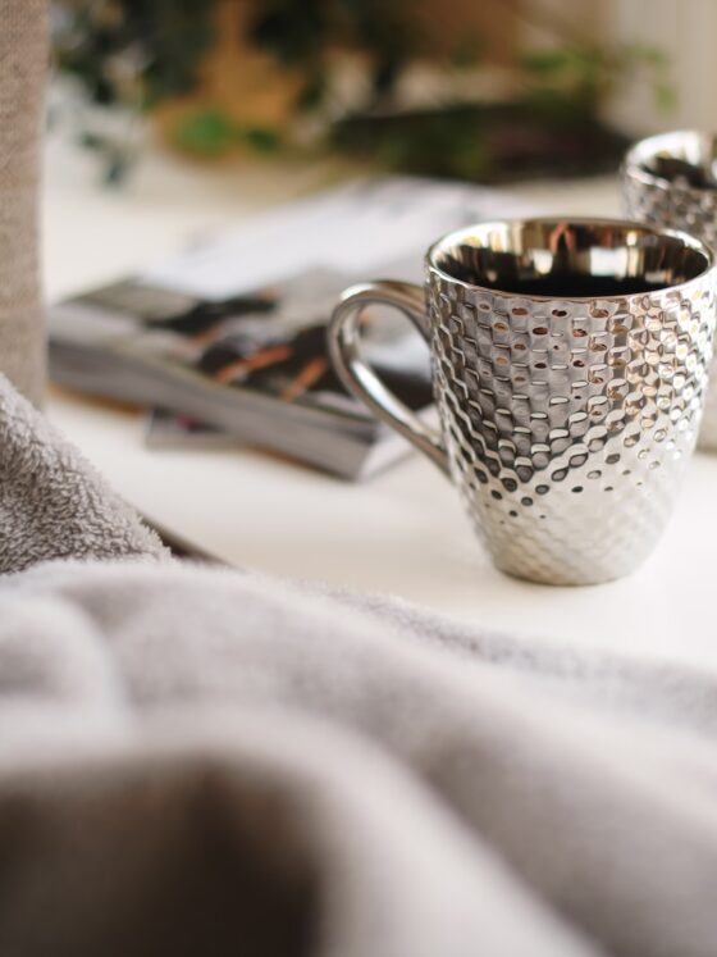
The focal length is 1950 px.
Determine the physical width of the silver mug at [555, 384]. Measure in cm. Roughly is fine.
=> roughly 10 cm
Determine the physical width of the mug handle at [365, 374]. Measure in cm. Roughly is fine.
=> roughly 3 cm
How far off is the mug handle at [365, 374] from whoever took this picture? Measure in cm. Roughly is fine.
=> roughly 64 cm
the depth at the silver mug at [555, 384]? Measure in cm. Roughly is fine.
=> roughly 56 cm
